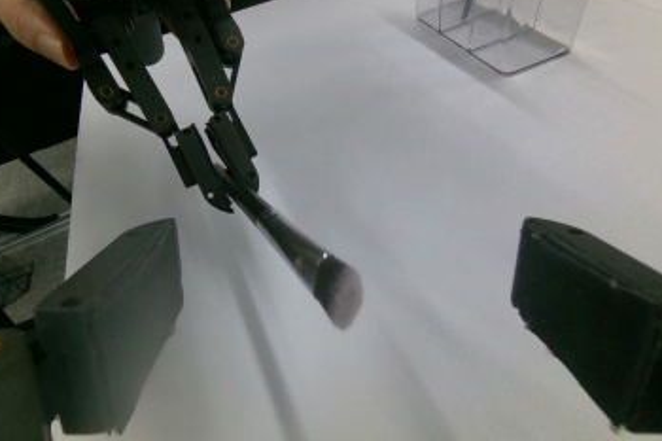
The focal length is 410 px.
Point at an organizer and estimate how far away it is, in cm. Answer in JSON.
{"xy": [513, 23], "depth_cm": 26.9}
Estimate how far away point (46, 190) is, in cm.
147.4
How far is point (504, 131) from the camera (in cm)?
25.4
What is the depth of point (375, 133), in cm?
27.8
